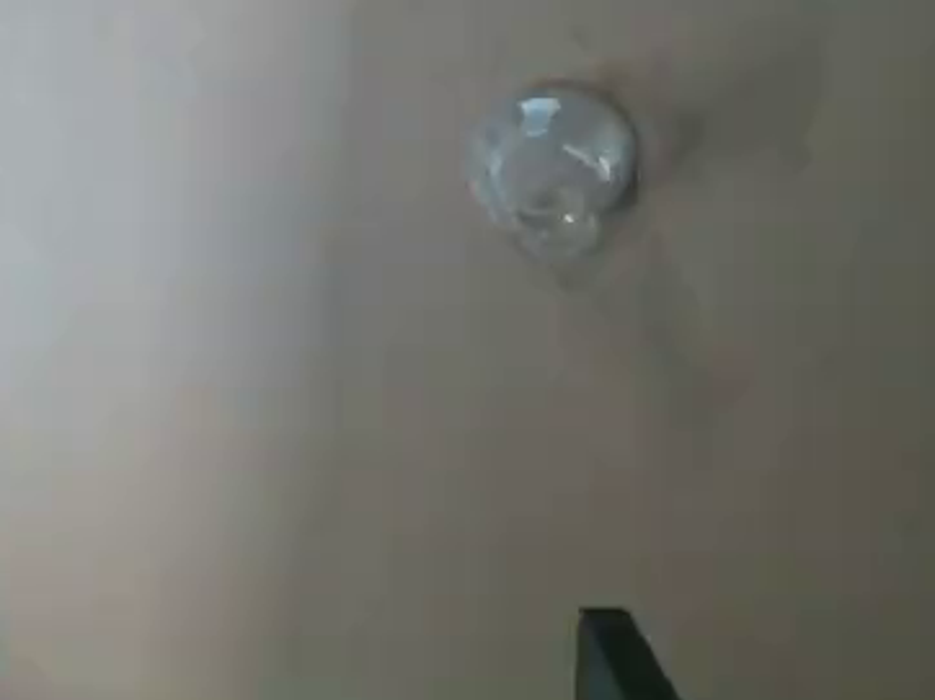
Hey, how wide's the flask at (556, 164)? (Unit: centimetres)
9.4 centimetres.
